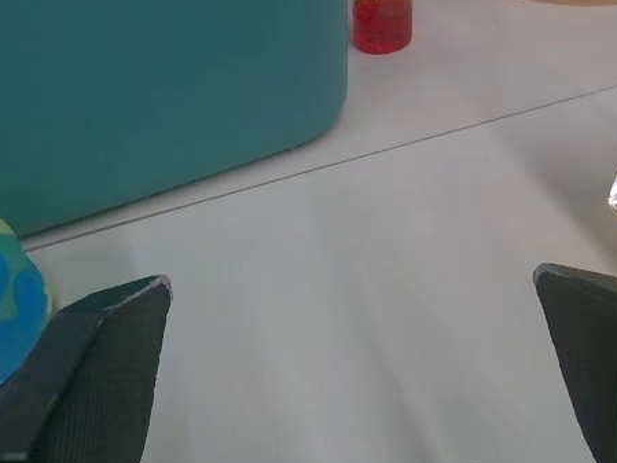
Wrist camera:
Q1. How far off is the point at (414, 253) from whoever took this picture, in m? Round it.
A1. Around 0.24m.

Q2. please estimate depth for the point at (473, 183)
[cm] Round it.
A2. Approximately 27cm.

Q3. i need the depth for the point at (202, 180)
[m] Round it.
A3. The camera is 0.29m from the point at (202, 180).

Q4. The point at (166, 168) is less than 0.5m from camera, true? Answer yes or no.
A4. yes

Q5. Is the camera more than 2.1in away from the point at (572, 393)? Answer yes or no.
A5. yes

